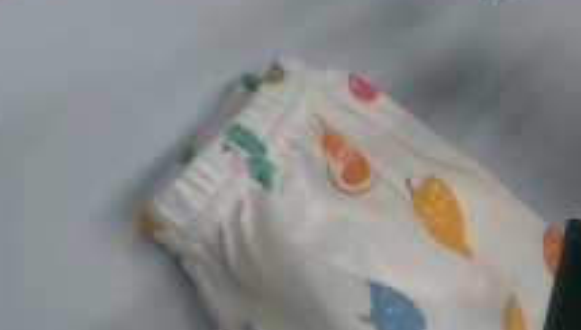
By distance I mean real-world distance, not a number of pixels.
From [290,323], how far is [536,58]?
9.90 inches

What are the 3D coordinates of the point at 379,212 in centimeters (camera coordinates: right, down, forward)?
(2.9, 1.6, 20.4)

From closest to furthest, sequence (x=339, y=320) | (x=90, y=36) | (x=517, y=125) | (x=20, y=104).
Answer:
(x=339, y=320)
(x=20, y=104)
(x=90, y=36)
(x=517, y=125)

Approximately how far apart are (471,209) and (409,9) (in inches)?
5.11

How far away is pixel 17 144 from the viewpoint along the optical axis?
185 mm

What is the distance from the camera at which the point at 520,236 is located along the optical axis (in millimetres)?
254

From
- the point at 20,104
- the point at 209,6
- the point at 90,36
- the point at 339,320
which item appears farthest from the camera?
the point at 209,6

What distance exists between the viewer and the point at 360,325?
0.17m

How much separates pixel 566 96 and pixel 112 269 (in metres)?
0.27

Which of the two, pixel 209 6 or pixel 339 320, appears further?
pixel 209 6

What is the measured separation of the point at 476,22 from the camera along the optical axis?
34.8 cm

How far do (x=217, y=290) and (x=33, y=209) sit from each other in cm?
6.3

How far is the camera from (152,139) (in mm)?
209

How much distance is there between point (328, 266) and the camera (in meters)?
0.17

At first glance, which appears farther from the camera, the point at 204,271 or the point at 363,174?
the point at 363,174

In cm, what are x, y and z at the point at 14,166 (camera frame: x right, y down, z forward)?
(-9.0, 0.0, 18.0)

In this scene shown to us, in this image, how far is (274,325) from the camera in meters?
0.17

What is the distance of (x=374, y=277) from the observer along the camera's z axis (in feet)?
0.63

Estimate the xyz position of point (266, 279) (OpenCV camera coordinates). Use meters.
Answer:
(-0.007, 0.033, 0.168)

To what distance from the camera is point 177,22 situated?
252 mm

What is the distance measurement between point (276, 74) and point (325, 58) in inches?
2.76

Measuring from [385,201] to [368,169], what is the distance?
12mm

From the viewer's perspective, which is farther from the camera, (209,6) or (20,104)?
(209,6)
